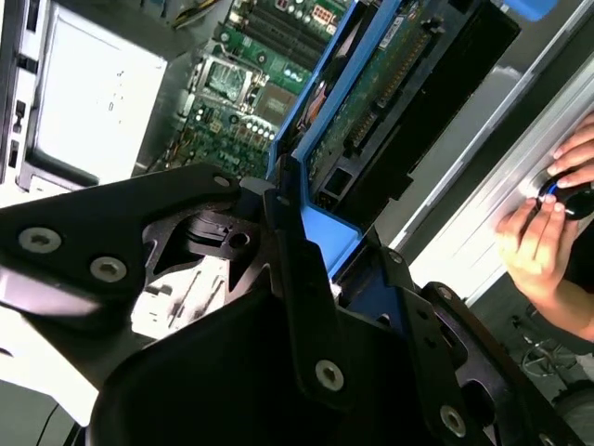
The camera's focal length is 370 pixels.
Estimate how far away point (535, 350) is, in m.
1.750
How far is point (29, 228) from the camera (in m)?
0.067
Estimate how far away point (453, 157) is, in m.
0.307
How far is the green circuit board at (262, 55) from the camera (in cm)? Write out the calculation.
Physical size ≈ 2.4 cm
Edges: (255, 67), (267, 47)
Apparent size = sqrt((267 - 255)^2 + (67 - 47)^2) = 23 px
Depth = focal length * physical size / apparent size = 370 * 2.4 / 23 = 38.6 cm
